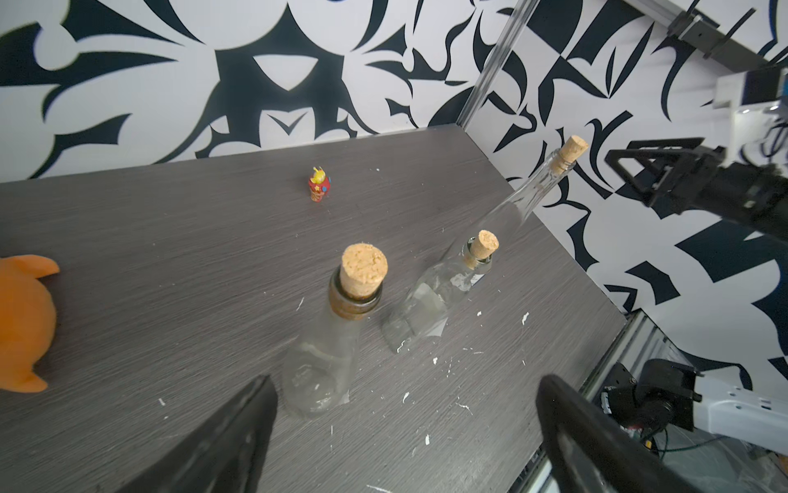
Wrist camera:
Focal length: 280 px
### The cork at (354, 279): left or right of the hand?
Left

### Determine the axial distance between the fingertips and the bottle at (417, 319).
Roughly 8 in

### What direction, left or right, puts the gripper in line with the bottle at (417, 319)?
Right

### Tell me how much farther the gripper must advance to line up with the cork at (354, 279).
Roughly 2 in

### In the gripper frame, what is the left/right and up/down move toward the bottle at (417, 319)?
1 in right and 6 in down

